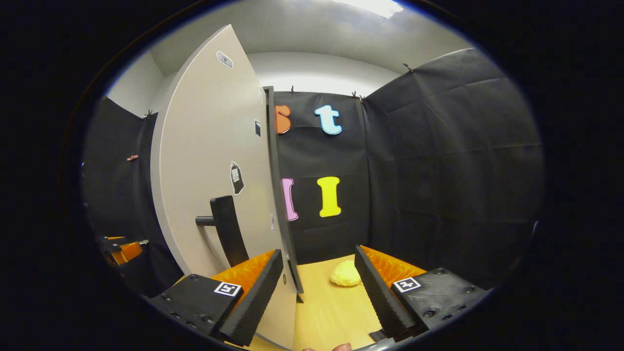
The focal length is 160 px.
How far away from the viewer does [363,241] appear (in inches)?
36.31

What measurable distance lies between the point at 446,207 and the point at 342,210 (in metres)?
0.578

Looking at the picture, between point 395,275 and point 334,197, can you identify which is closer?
point 395,275

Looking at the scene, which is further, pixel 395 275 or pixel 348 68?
pixel 348 68

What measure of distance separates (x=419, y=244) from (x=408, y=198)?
0.891 feet

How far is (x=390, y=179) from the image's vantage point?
2.544ft

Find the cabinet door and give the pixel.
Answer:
[209,161]

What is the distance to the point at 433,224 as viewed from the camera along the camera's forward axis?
1.681ft

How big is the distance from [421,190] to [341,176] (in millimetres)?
457

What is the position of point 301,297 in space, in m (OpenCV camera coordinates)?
(-0.046, 0.515, 0.443)

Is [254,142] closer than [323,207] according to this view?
Yes

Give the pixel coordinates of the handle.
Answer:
[228,236]

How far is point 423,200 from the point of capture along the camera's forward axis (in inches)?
22.57

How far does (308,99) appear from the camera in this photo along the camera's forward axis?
86.9cm

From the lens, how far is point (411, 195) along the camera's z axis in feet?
2.106

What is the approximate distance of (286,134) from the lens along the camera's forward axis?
0.828 m

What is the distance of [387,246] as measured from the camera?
0.771 m

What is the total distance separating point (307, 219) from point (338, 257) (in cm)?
37.5

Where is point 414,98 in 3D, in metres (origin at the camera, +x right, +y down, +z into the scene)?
(0.491, -0.447, 0.547)
